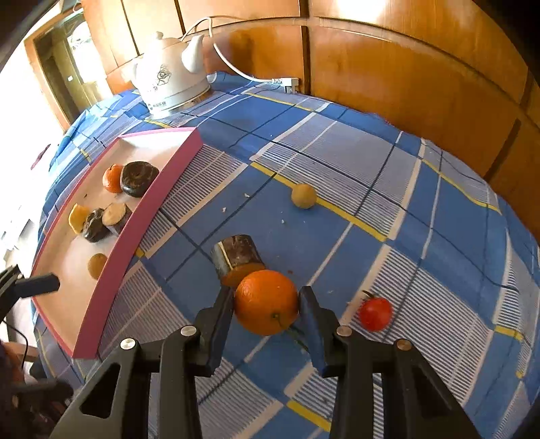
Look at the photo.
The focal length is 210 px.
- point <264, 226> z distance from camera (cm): 19
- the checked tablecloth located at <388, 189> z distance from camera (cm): 20
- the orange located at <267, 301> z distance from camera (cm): 11
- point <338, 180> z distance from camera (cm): 21
